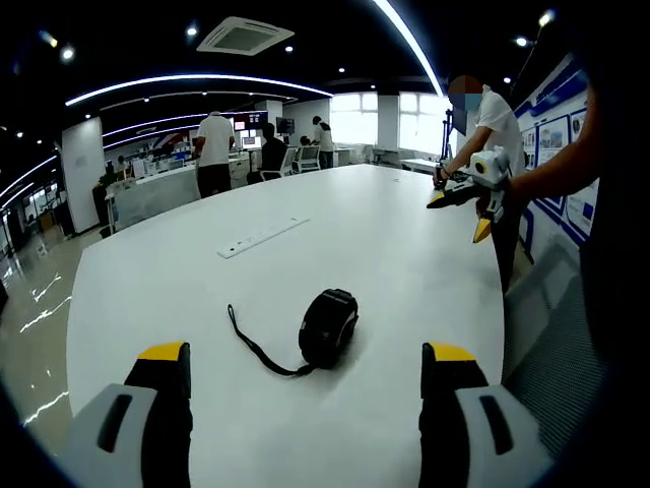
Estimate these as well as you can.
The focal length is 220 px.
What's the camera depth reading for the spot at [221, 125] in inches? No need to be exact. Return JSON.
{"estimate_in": 91}
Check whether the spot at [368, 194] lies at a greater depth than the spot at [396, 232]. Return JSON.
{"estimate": true}
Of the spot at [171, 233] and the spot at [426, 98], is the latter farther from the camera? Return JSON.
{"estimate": true}
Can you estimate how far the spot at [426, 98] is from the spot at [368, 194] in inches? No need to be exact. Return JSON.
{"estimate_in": 217}
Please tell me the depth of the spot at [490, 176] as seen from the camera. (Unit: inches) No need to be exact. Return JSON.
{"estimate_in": 11}
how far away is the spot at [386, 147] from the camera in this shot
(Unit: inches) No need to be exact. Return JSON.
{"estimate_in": 208}
